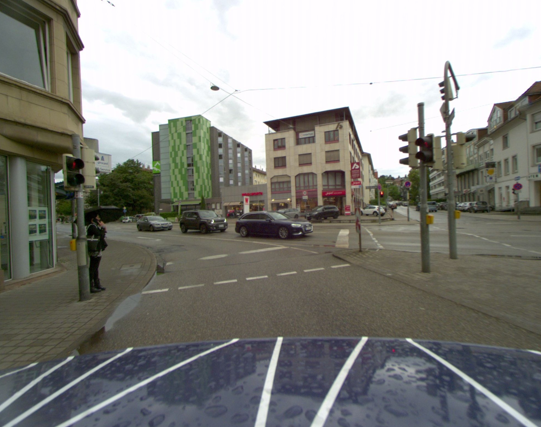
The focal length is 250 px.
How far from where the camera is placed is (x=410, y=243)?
10180 mm

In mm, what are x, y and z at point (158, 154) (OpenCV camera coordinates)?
(-26204, -13872, 60131)

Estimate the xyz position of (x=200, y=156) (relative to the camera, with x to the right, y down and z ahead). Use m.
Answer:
(-14.88, -12.36, 54.53)

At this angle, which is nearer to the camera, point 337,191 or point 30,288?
point 30,288

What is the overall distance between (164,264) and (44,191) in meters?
3.92

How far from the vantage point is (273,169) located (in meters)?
41.5

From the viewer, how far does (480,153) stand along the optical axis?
139 feet

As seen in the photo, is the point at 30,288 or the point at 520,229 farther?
the point at 520,229

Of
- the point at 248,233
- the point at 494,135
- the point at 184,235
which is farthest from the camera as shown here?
the point at 494,135

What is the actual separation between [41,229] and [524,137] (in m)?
41.3

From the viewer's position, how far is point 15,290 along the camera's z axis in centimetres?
576

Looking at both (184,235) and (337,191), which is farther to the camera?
(337,191)

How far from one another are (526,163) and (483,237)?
25654mm

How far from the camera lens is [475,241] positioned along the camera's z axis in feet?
31.8

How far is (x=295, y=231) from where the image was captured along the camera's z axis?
11946 millimetres

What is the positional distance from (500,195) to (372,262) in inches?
1558

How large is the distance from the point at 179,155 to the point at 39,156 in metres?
53.0

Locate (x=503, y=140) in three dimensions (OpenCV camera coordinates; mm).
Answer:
(31075, -9760, 32004)

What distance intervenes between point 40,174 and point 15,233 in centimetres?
230

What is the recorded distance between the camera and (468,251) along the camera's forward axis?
26.3ft

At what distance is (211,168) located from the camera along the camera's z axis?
189ft

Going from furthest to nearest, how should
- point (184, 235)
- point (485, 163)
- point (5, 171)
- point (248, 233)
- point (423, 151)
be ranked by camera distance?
point (485, 163) → point (184, 235) → point (248, 233) → point (5, 171) → point (423, 151)

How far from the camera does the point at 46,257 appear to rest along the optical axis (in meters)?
7.42
